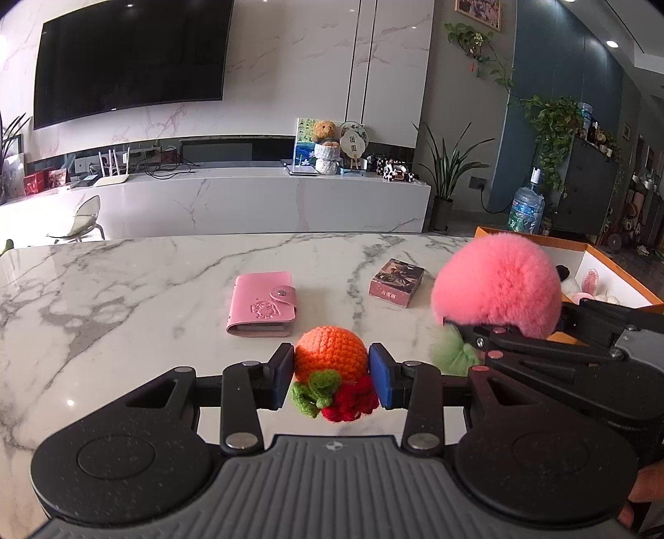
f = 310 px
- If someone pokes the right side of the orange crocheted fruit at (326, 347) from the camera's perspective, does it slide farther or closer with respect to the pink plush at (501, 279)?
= farther
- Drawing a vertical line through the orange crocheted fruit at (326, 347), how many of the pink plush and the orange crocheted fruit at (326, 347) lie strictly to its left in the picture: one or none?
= none
